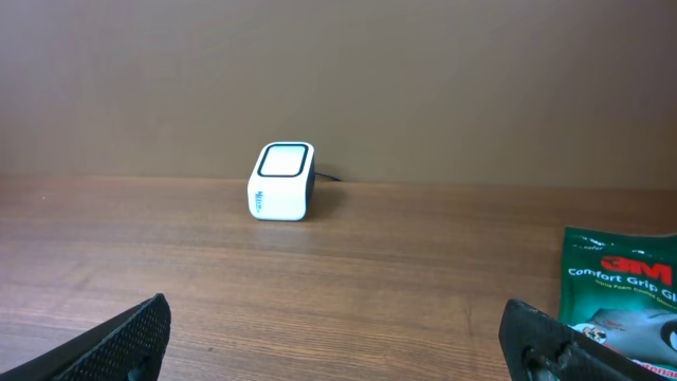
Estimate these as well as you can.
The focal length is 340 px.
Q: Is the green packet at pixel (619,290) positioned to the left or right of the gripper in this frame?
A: right
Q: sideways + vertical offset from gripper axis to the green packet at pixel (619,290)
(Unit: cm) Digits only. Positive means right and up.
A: 27.8, -15.8
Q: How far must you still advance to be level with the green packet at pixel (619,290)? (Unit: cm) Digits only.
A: 19.3
